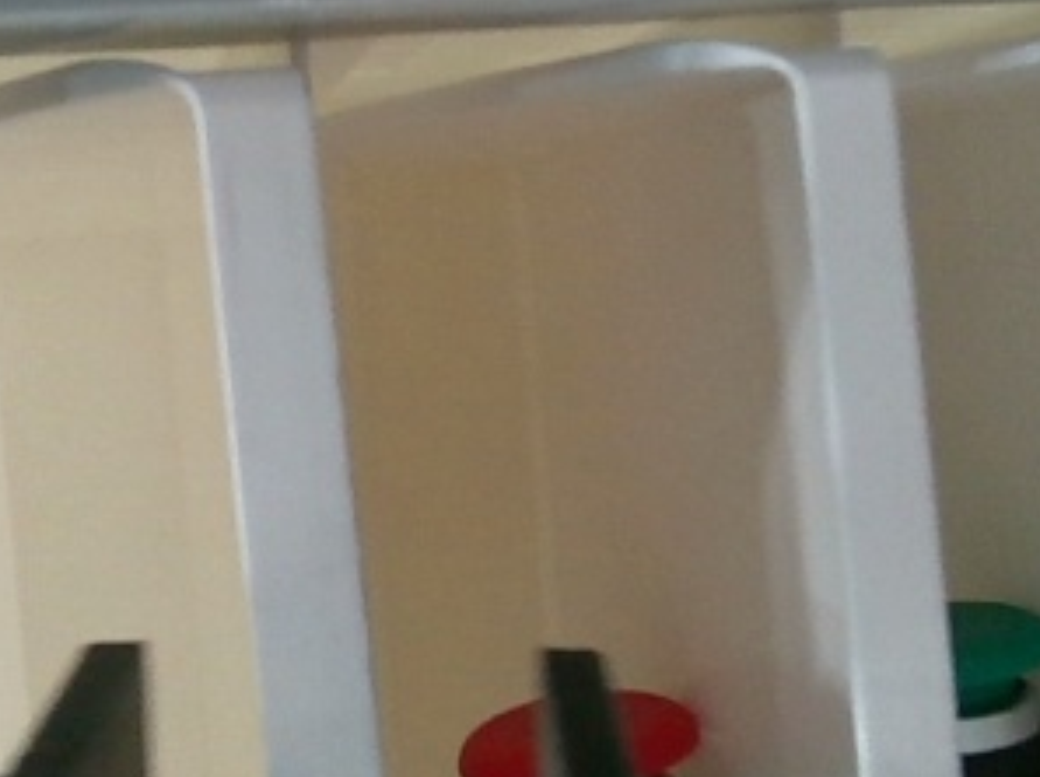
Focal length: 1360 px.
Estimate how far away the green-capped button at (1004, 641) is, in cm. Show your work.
True size ≈ 1.7 cm
Endpoints: (1004, 603), (1004, 705)
Size in pixels = 705 - 603 = 102 px
Depth = focal length · true size / size in pixels = 1360 · 1.7 / 102 = 22.7 cm
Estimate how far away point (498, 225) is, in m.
0.252
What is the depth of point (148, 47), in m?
0.138
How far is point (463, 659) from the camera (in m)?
0.257
